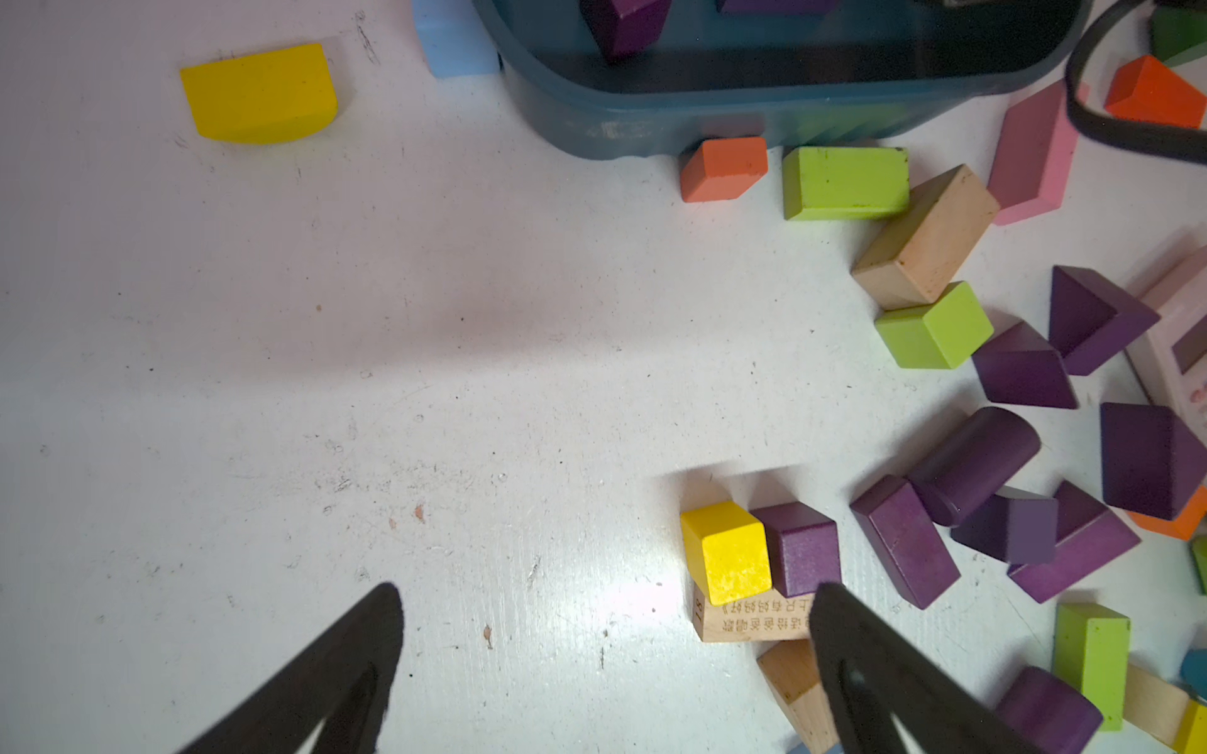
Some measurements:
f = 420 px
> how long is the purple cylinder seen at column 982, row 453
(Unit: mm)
63
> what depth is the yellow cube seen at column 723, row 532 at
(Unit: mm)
182
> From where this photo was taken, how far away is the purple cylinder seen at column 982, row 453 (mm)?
207
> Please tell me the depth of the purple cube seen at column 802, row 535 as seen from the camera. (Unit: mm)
189
